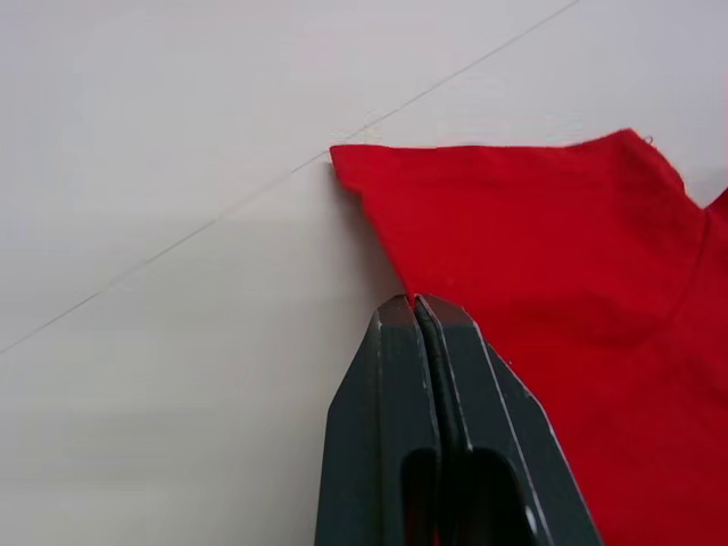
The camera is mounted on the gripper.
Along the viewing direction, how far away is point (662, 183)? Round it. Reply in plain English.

That's 14 centimetres.

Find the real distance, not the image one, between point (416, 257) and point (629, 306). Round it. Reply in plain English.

My estimate is 6 centimetres.

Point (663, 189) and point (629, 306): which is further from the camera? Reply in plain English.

Point (663, 189), by depth.

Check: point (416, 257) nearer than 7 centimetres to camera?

No

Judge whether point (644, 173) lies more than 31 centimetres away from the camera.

No

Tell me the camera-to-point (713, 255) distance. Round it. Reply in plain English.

It's about 13 centimetres away.

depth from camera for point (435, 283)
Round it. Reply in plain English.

Approximately 11 centimetres.

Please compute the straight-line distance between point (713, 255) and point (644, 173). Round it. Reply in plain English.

Close to 3 centimetres.

